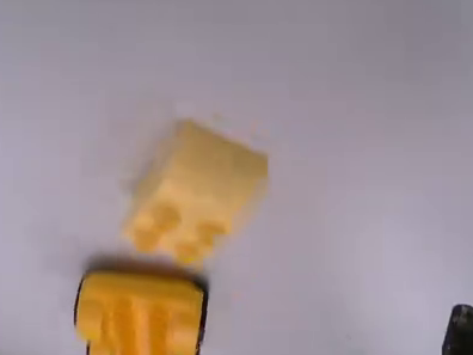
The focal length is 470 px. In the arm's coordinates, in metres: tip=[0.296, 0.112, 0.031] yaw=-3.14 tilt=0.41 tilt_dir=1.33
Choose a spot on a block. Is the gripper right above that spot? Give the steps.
Block: at (201, 188)
Going straight down, the gripper lands at: (240, 111)
Error right in the picture: about -0.010 m
Error up in the picture: about -0.017 m
Picture right, in the arm's axes = (cos(yaw), sin(yaw)) = (cos(-3.14), sin(-3.14)) = (-1.000, -0.002)
Picture up, in the arm's axes = (-sin(yaw), cos(yaw)) = (0.002, -1.000)
Move = error right * picture right + error up * picture up = -0.010 * (-1.000, -0.002) + (-0.017) * (0.002, -1.000) = (0.010, 0.017) m
Goal = tip + move = (0.296, 0.112) + (0.010, 0.017) = (0.306, 0.129) m
Distance to move = sqrt(0.010^2 + 0.017^2) = 0.01972 m
Lined up (within 0.02 m)? 0.01972 < 0.02, so yes
